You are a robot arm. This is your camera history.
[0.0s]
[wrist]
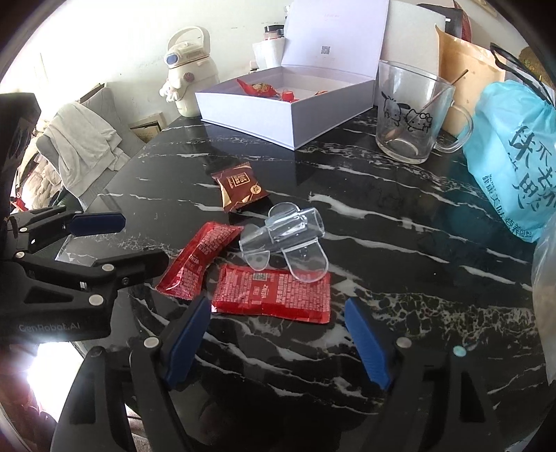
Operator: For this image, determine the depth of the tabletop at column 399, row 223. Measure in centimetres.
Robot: 15.8
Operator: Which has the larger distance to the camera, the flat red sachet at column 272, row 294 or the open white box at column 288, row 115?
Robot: open white box
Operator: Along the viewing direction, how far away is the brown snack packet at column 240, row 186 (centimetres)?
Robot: 18.7
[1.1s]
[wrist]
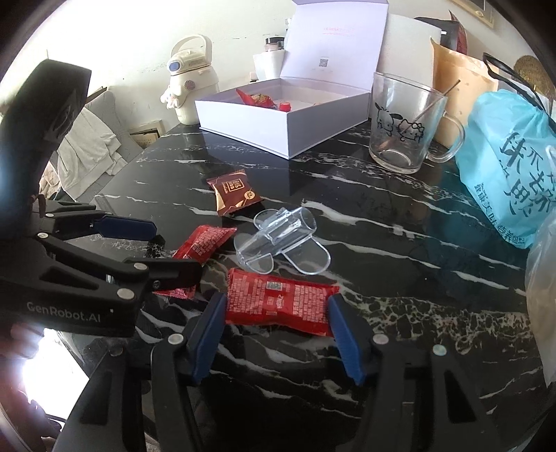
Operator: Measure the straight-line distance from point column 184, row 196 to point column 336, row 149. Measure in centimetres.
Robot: 19.4
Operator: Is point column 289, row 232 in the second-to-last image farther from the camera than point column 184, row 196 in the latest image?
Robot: no
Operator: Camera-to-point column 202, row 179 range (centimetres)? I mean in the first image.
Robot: 21.7
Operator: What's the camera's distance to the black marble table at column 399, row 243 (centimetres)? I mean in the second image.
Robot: 15.4
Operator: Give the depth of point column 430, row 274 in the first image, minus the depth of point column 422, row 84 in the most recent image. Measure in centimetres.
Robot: -3.1
